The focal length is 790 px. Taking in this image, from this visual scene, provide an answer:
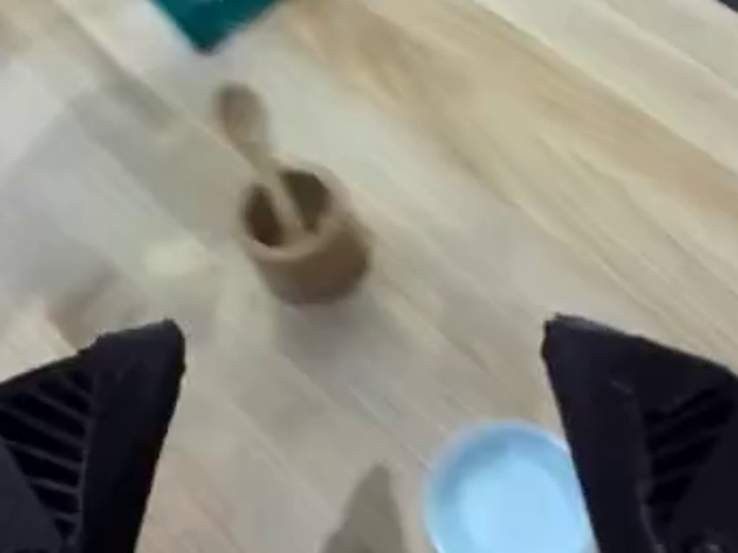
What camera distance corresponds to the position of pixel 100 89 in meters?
0.513

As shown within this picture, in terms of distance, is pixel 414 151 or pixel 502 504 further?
pixel 414 151

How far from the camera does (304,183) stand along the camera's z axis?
0.399 m

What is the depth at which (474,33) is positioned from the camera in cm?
48.4

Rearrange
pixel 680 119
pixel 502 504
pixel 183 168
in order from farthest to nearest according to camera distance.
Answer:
pixel 183 168 → pixel 680 119 → pixel 502 504

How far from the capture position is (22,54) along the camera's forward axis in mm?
536

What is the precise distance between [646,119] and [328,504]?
271 millimetres

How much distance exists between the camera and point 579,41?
1.540 feet

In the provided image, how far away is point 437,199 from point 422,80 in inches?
3.23

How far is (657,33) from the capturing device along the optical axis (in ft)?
1.518

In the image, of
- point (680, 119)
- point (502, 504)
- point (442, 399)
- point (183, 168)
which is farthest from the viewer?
point (183, 168)

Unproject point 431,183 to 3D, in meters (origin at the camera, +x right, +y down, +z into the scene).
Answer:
(0.035, -0.052, 0.446)

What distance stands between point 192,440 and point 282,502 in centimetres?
5.9

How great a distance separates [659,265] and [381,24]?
227mm

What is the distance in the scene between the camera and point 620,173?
0.431 metres

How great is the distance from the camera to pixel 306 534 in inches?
15.01

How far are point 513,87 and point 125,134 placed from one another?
0.790 ft

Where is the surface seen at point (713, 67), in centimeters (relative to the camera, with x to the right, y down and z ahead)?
(19.4, -11.8, 44.8)

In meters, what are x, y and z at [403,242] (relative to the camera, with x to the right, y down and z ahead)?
(0.019, -0.019, 0.435)

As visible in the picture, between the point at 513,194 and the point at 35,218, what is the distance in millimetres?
288

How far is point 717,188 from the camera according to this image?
1.374ft

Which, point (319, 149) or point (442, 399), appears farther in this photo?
point (319, 149)

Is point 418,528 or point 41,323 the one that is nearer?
point 418,528
